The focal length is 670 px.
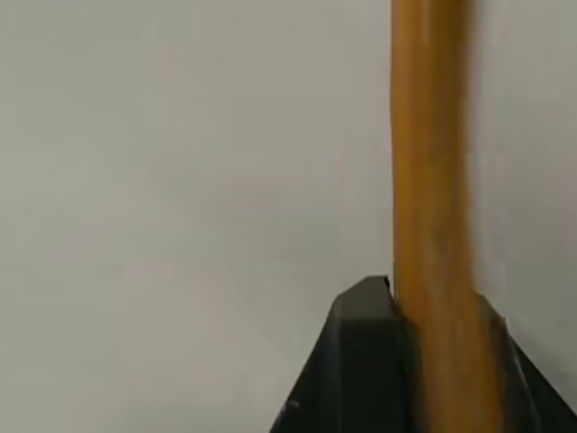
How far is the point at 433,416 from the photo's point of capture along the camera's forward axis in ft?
0.23

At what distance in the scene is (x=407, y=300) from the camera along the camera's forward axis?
0.08m

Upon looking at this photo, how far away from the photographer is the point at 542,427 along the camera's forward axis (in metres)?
0.06

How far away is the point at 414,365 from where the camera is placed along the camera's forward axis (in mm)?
69

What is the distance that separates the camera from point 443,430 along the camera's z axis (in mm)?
68

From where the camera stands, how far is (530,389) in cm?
6.7
